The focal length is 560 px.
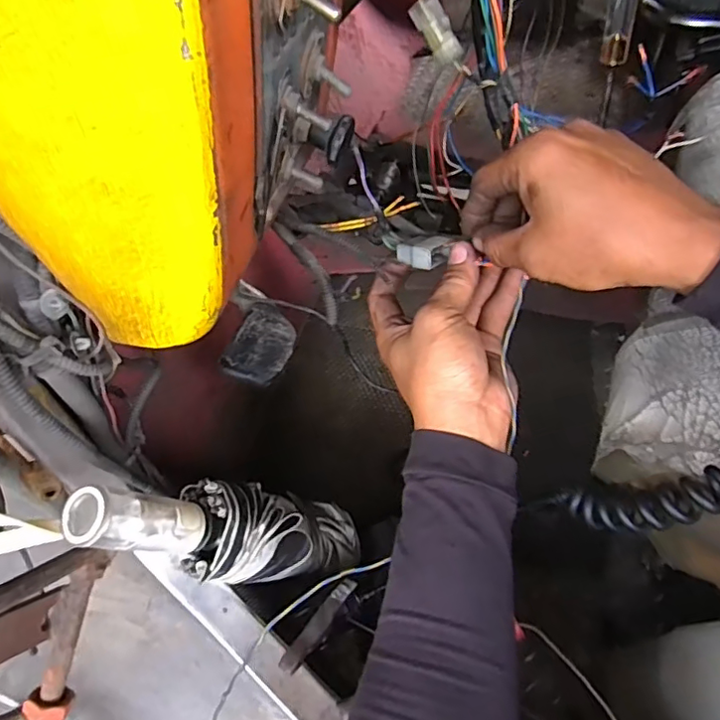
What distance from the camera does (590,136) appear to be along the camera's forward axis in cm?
27.9

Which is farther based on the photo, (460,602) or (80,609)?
(80,609)

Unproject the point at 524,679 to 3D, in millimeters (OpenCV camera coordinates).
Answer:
(159, 309, 537)

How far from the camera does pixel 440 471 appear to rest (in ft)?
1.006

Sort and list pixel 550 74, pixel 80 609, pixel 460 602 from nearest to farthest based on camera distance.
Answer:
pixel 460 602
pixel 80 609
pixel 550 74

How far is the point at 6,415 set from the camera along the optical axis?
301mm

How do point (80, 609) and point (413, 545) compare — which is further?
point (80, 609)

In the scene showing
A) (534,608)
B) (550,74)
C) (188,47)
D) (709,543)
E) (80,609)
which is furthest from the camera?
(550,74)

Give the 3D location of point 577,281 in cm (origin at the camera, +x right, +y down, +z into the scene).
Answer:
(11.3, -4.1, 28.9)

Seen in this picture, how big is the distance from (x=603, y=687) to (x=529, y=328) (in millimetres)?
468

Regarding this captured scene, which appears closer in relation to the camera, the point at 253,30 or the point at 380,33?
the point at 253,30

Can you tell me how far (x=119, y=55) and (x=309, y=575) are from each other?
15.48 inches

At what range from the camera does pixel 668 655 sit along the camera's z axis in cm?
39.7

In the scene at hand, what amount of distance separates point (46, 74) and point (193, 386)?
55.5 centimetres

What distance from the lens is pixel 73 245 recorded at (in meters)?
0.255

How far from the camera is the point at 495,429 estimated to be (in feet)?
1.064

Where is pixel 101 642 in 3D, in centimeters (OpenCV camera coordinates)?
(-29.0, 31.7, 62.4)

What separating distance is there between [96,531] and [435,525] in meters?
0.174

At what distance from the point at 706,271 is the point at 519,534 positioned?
0.418 m

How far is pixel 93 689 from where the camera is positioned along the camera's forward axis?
598 millimetres

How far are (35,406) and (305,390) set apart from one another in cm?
48.6

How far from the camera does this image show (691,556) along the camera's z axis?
1.082ft

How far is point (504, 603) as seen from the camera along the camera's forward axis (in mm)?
293
